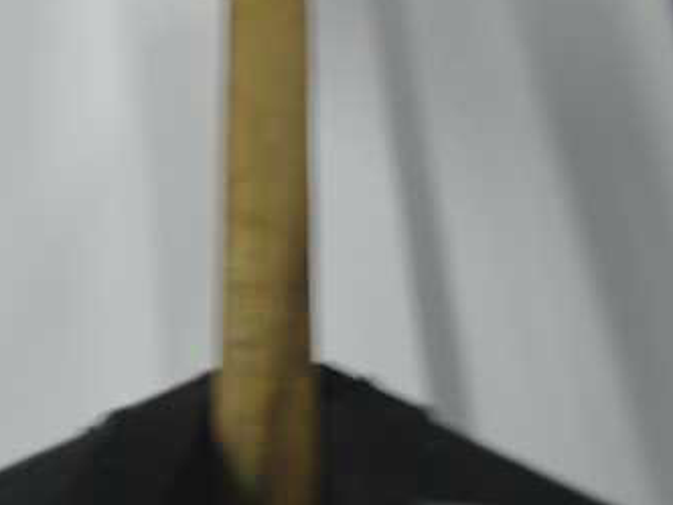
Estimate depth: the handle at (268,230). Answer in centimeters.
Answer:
12.5
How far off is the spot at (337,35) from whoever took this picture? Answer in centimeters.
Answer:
34.7
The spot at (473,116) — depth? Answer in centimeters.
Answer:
33.6
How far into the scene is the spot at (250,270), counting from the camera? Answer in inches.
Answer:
4.9
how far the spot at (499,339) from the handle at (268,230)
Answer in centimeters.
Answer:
19.1
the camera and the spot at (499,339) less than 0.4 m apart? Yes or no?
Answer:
Yes
